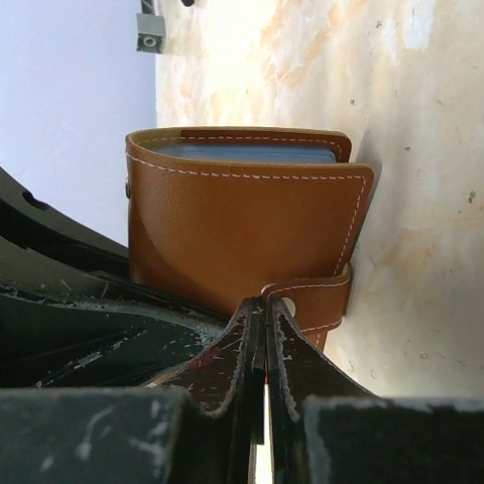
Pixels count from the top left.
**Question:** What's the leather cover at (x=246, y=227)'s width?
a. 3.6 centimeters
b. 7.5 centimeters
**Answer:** b.

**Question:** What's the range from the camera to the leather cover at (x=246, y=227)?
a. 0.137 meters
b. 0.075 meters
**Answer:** a.

